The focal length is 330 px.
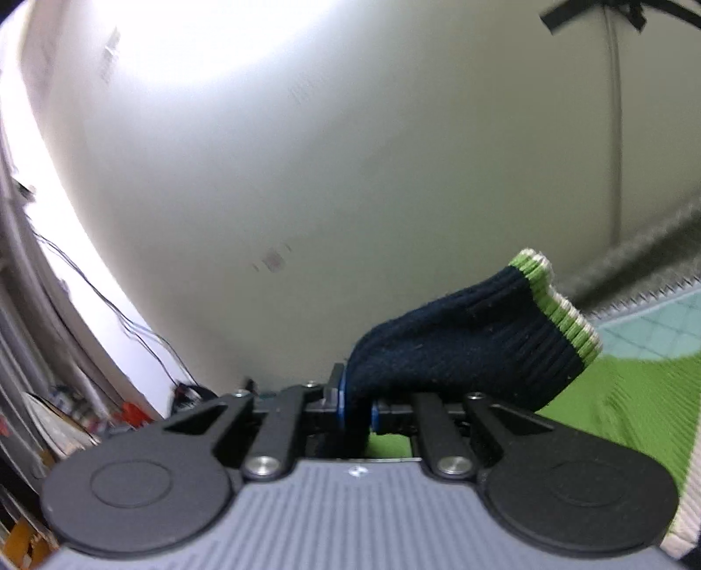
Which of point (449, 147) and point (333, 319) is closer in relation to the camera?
point (449, 147)

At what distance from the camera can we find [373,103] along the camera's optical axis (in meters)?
0.216

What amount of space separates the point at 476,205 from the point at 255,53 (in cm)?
24.5

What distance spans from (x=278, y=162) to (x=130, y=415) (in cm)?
100.1

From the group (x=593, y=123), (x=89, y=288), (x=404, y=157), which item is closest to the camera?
(x=593, y=123)

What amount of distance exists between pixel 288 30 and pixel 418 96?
13.5 cm

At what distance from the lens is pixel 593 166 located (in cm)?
17.0

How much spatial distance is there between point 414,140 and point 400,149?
0.044 ft

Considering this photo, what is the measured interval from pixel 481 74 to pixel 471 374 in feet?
0.659

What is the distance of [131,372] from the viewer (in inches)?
27.53

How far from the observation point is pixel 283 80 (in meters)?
0.233

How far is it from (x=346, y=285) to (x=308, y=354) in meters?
0.139

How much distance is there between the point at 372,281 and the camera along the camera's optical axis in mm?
305

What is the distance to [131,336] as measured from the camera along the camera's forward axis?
0.716 metres

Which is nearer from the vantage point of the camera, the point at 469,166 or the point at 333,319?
the point at 469,166

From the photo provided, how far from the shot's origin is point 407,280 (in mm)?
289

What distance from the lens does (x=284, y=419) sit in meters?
0.075

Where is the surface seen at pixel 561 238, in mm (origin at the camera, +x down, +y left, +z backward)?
(-43, -154, -209)

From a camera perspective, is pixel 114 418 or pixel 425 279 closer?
pixel 425 279

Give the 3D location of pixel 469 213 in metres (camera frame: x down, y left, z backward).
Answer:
(-0.063, -0.084, -0.233)

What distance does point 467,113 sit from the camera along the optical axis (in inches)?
7.60

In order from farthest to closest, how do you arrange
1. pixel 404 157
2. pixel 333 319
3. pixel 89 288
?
pixel 89 288 > pixel 333 319 > pixel 404 157

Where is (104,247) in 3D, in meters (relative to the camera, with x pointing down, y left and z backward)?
(-0.122, 0.653, -0.627)
